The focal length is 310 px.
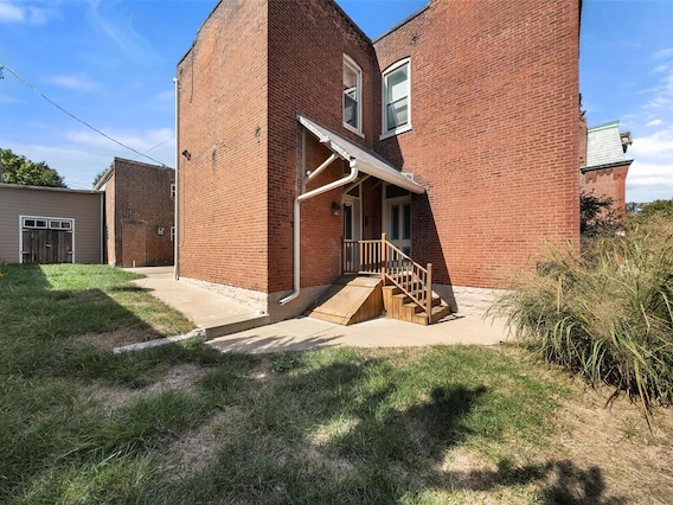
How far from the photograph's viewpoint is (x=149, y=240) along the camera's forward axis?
56.9 ft

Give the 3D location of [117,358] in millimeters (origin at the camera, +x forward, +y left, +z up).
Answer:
(3814, 2735, -1326)

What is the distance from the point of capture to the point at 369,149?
958 centimetres

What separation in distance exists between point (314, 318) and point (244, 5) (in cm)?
733

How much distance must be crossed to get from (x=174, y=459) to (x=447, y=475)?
1.96 m

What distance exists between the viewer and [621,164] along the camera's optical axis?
1353 cm

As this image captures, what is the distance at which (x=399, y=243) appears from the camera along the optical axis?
31.8ft

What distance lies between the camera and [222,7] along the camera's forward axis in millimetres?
8129

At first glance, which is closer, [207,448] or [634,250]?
[207,448]

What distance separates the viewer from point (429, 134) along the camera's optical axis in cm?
858

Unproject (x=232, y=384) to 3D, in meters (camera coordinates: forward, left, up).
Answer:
(3.39, 1.14, -1.45)

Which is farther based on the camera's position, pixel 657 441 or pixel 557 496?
pixel 657 441

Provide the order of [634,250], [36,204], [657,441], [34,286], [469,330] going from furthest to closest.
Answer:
1. [36,204]
2. [34,286]
3. [469,330]
4. [634,250]
5. [657,441]

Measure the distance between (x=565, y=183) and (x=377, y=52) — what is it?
22.5 ft

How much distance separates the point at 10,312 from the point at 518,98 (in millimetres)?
10921

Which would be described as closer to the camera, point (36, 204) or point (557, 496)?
point (557, 496)

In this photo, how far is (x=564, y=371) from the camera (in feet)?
12.9

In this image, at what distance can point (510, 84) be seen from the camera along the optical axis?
7262 millimetres

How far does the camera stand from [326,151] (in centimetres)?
776

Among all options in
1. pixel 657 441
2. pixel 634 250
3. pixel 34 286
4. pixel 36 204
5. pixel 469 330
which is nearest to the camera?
pixel 657 441

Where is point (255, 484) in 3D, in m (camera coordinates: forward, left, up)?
(2.05, 0.54, -1.53)

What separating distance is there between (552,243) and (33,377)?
8315mm

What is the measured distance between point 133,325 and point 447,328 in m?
5.72
